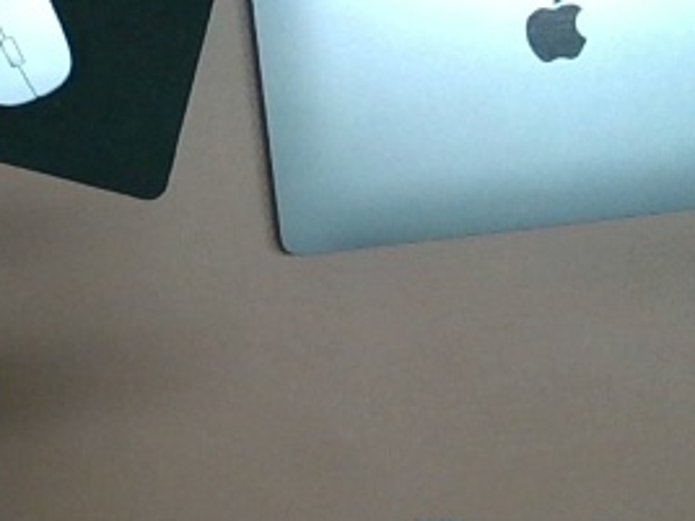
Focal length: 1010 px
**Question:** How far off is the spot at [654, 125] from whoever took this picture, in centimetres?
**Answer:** 54.9 centimetres

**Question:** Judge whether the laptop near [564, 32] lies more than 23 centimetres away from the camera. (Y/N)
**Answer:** Y

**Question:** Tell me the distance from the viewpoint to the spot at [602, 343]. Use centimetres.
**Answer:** 58.3 centimetres

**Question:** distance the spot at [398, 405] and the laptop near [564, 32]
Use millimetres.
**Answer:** 220 millimetres

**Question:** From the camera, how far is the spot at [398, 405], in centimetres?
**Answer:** 57.8 centimetres

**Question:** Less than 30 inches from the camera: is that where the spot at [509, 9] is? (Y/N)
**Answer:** Y

